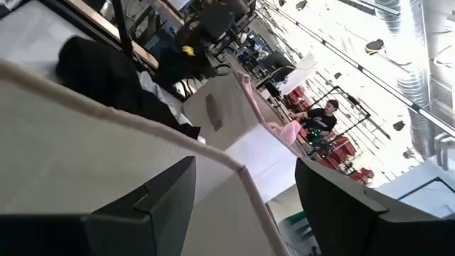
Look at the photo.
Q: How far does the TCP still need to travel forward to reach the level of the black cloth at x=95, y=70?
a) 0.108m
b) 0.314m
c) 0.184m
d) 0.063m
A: b
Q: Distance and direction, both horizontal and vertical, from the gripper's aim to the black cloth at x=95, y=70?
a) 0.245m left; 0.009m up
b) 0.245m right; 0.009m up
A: a
